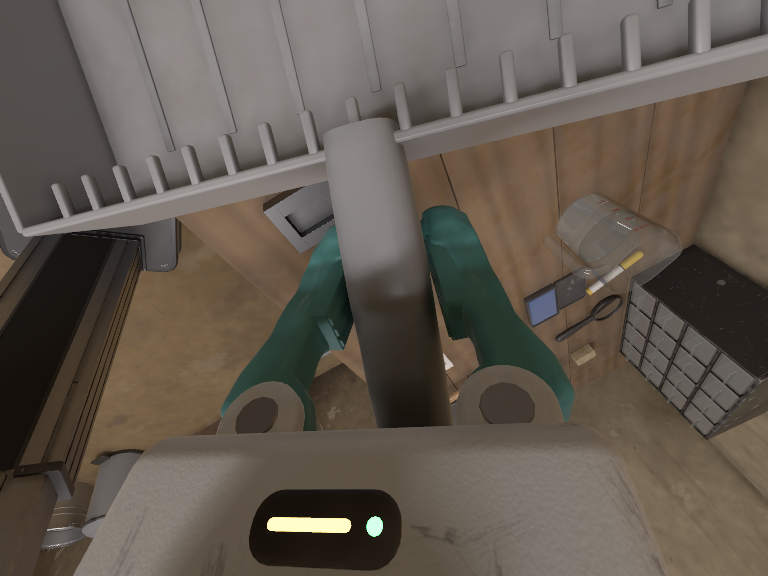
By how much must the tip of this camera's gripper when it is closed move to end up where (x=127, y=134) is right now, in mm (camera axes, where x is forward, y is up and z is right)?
(28, 50, -114)

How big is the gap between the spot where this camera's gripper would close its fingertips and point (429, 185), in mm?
409

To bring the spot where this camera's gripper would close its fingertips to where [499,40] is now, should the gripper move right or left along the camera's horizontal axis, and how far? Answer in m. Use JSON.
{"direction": "right", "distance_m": 0.034}

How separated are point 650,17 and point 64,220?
194 mm

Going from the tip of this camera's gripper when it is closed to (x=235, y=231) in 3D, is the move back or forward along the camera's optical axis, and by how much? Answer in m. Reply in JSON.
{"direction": "forward", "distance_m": 0.340}

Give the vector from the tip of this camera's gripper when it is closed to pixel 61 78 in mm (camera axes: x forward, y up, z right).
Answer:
(15, 66, -130)

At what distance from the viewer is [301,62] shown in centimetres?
12.9

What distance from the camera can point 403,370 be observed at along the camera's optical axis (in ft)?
0.306

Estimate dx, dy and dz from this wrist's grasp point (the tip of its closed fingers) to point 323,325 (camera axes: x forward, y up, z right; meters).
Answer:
(-0.027, -0.026, -0.021)

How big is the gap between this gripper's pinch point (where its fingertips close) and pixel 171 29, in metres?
0.120

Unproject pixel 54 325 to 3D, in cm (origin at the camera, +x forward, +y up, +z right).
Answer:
(72.1, -7.7, -67.9)

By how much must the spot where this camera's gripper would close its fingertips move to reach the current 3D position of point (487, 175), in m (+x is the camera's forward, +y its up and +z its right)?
(0.401, 0.152, 0.150)

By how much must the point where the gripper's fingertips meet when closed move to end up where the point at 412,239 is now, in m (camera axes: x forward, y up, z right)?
(-0.032, -0.004, 0.003)

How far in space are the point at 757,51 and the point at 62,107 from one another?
21.1 cm

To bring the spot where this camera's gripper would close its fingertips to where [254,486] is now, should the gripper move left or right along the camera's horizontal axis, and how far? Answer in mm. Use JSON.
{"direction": "left", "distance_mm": 22}

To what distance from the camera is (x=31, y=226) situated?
0.117 metres

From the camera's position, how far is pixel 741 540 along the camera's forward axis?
107.2 cm

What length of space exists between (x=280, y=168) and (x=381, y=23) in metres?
0.069

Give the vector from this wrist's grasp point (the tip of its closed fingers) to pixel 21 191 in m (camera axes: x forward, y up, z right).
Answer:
(-0.003, 0.017, -0.127)

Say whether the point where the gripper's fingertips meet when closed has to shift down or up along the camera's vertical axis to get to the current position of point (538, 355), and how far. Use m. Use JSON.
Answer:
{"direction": "down", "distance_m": 0.030}
